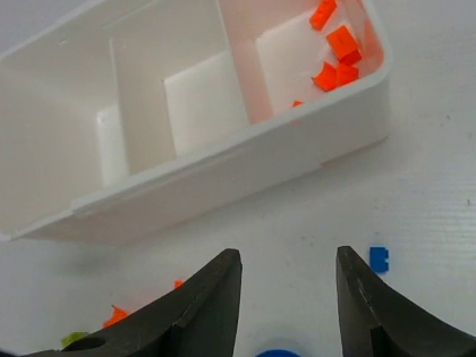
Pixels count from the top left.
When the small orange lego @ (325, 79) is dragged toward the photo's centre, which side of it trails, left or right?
right

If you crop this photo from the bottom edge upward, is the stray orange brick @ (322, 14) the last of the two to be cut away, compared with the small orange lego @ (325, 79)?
yes

